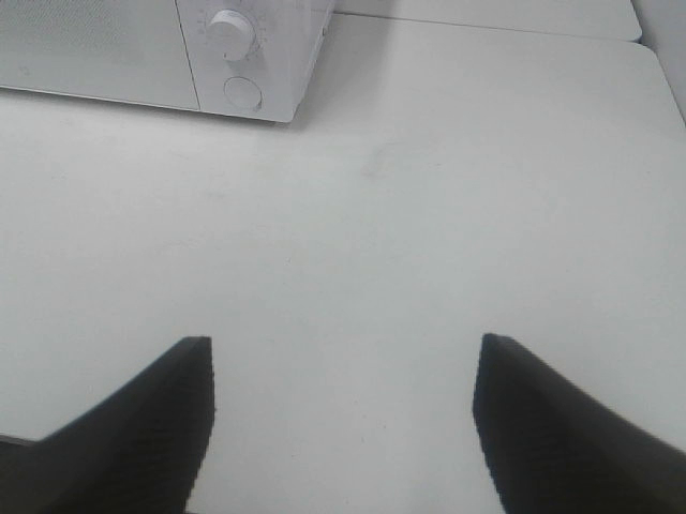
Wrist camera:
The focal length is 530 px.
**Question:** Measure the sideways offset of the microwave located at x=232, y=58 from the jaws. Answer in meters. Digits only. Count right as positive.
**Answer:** -0.084

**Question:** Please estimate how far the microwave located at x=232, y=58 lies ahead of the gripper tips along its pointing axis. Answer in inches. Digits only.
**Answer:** 14.6

